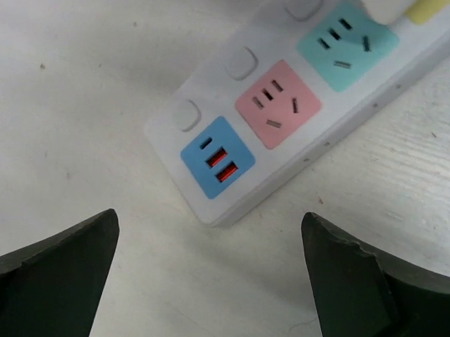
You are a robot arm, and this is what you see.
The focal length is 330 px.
To fit around the pink rectangular plug block, the fingers should spread 0.034 metres.
From the lens, the pink rectangular plug block is about 0.166 metres away.
